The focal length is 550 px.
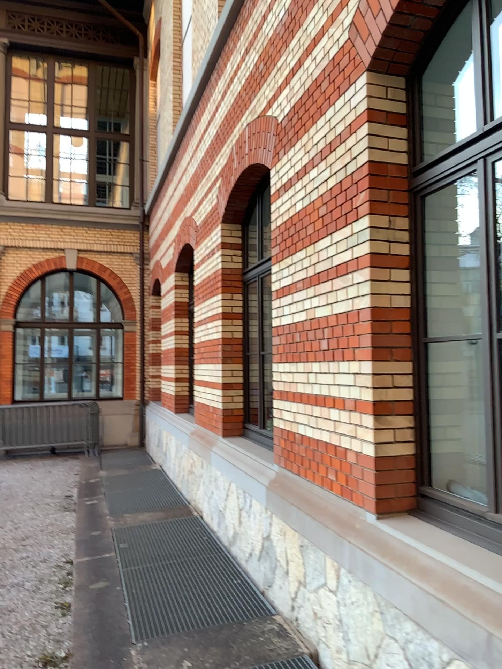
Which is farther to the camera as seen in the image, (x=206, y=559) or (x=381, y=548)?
(x=206, y=559)

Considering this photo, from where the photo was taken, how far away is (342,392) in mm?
3188

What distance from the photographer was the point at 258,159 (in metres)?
4.73

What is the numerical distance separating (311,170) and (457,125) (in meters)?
1.20

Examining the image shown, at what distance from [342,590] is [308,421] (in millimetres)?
1086

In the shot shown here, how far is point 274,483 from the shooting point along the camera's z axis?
162 inches

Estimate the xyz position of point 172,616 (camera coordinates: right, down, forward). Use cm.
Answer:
(-52, 195, 372)

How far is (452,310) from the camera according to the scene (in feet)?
10.1

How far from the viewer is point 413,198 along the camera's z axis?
2.99 metres

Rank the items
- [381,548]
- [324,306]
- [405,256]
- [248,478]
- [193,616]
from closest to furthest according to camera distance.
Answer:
[381,548] → [405,256] → [324,306] → [193,616] → [248,478]

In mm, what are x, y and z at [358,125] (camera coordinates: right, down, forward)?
(600, -1119, 3072)

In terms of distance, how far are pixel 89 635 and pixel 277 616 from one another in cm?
122

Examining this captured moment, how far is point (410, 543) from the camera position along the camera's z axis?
8.08ft

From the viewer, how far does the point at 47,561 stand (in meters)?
4.85

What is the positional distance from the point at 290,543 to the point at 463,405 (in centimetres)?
147

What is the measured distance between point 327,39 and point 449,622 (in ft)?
10.6

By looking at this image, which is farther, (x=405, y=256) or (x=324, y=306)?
(x=324, y=306)

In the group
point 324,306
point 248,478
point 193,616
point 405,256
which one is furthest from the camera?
point 248,478

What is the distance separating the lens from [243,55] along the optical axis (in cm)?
499

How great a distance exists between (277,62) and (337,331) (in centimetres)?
234

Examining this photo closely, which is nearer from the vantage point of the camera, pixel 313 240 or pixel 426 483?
pixel 426 483

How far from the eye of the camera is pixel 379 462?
9.34 feet

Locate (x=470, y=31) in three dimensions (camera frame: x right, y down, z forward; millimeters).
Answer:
(1008, -1352, 2531)
